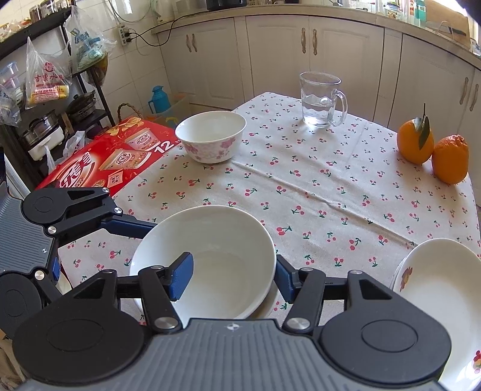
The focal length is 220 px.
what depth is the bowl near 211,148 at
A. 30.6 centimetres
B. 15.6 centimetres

A.

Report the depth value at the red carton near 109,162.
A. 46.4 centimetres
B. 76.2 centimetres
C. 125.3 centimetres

A.

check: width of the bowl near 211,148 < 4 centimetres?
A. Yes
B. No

B.

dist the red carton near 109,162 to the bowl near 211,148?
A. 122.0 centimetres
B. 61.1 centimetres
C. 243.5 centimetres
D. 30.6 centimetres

D.

